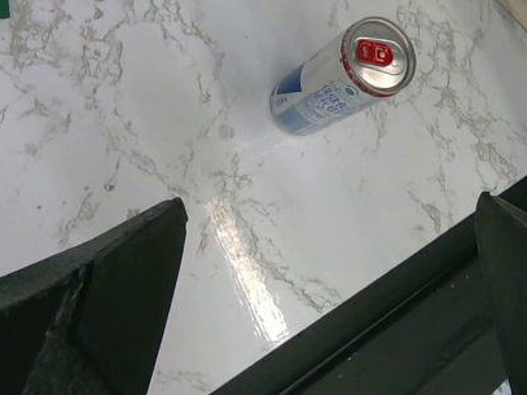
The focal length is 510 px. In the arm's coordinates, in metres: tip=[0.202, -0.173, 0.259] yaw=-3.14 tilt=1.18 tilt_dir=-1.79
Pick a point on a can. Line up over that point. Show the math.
Can: pixel (365, 66)
Spot straight below the gripper: (173, 246)
Gap right in the image ≈ 0.084 m
Gap up in the image ≈ 0.105 m
Image right, in the arm's axes = (cos(yaw), sin(yaw)) = (cos(-3.14), sin(-3.14)) = (-1.000, -0.002)
Image up, in the arm's axes = (-sin(yaw), cos(yaw)) = (0.002, -1.000)
Move = gap right × image right + gap up × image up = 0.084 × (-1.000, -0.002) + 0.105 × (0.002, -1.000) = (-0.084, -0.105) m
Goal = tip + move = (0.202, -0.173) + (-0.084, -0.105) = (0.118, -0.278) m
Length of the move = √((-0.084)² + (-0.105)²) = 0.134 m
Lined up before the move (within 0.02 m)? 0.134 ≥ 0.02, so no
